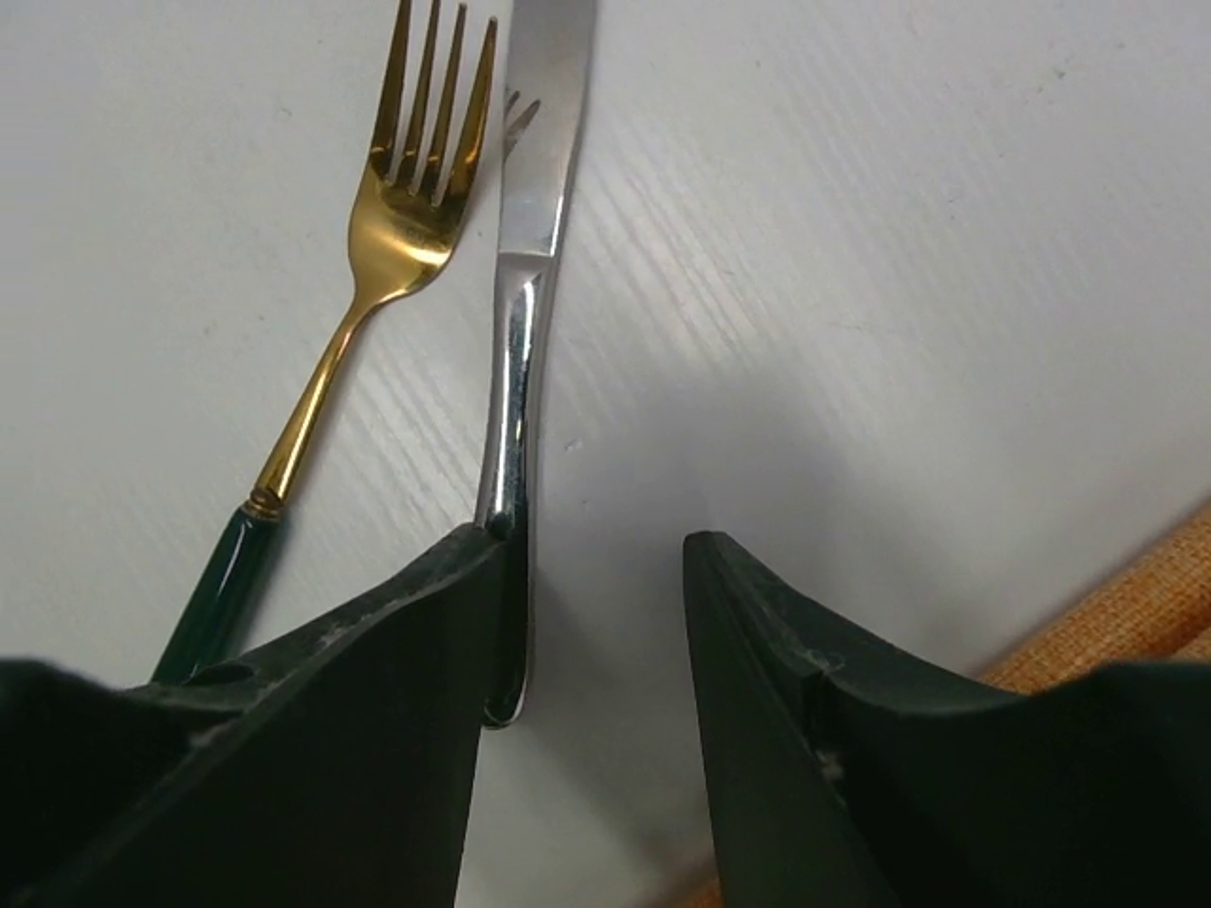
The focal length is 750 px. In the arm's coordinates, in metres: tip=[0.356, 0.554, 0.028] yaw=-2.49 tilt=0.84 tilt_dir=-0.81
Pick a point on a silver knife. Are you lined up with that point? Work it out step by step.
Silver knife: at (553, 29)
Spot straight below the gripper: (591, 537)
Gap right in the picture ≈ -0.008 m
Gap up in the picture ≈ 0.104 m
Picture right, in the arm's axes = (cos(yaw), sin(yaw)) = (cos(-2.49), sin(-2.49)) = (-0.795, -0.606)
Picture up, in the arm's axes = (-sin(yaw), cos(yaw)) = (0.606, -0.795)
Move = gap right × picture right + gap up × picture up = -0.008 × (-0.795, -0.606) + 0.104 × (0.606, -0.795) = (0.069, -0.078) m
New position = tip + move = (0.356, 0.554) + (0.069, -0.078) = (0.425, 0.476) m
Length of the move = √(0.069² + (-0.078)²) = 0.104 m
Lined up (within 0.02 m)? 0.104 ≥ 0.02, so no
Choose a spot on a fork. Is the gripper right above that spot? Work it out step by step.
Fork: at (409, 207)
Spot straight below the gripper: (591, 537)
Gap right in the picture ≈ -0.038 m
Gap up in the picture ≈ 0.068 m
Picture right, in the arm's axes = (cos(yaw), sin(yaw)) = (cos(-2.49), sin(-2.49)) = (-0.795, -0.606)
Picture up, in the arm's axes = (-sin(yaw), cos(yaw)) = (0.606, -0.795)
Move = gap right × picture right + gap up × picture up = -0.038 × (-0.795, -0.606) + 0.068 × (0.606, -0.795) = (0.071, -0.031) m
New position = tip + move = (0.356, 0.554) + (0.071, -0.031) = (0.427, 0.523) m
Length of the move = √(0.071² + (-0.031)²) = 0.077 m
Lined up (within 0.02 m)? 0.077 ≥ 0.02, so no
